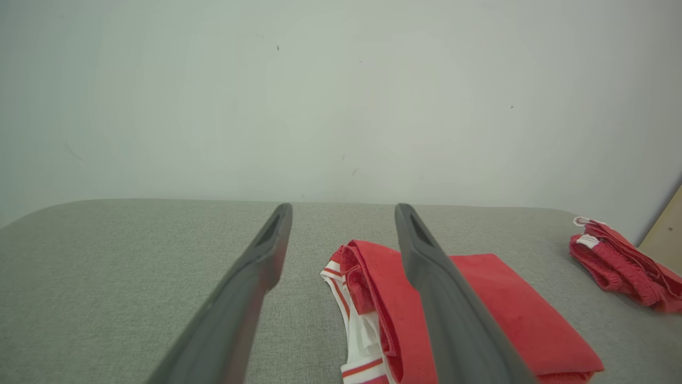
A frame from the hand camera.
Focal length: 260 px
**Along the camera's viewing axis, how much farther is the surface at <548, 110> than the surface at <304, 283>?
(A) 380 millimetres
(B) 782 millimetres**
A

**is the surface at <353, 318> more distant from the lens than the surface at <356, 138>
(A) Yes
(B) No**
B

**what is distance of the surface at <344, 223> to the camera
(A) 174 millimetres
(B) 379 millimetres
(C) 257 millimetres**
B

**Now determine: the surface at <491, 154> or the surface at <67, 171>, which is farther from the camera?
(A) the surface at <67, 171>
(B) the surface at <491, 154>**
B

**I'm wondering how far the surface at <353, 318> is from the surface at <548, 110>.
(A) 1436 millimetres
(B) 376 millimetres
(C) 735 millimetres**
C

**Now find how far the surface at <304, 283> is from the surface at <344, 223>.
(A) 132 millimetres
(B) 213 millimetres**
A

